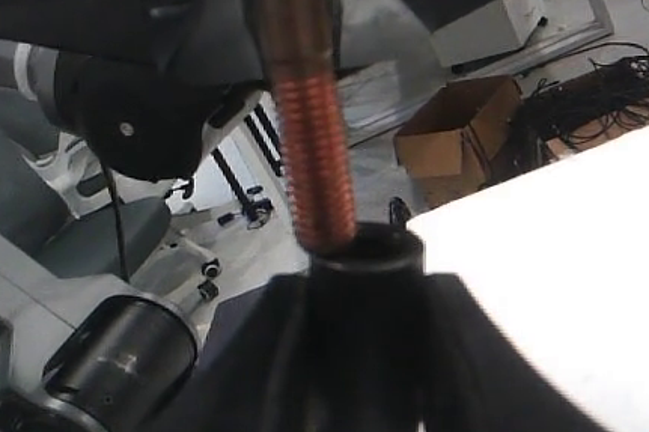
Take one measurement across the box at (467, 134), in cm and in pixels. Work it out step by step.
Physical size ≈ 37.0 cm
Opposite edges: (405, 166), (515, 111)
Size in pixels = √((515 - 405)² + (166 - 111)²) = 123 px
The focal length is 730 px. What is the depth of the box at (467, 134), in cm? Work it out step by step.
Distance from the camera = focal length · physical size / size in pixels = 730 · 37.0 / 123 = 219.6 cm
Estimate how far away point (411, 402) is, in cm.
10.8
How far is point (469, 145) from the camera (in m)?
2.069
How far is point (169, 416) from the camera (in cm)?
7.5
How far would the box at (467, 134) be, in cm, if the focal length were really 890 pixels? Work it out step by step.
Distance from the camera = focal length · physical size / size in pixels = 890 · 37.0 / 123 = 267.7 cm
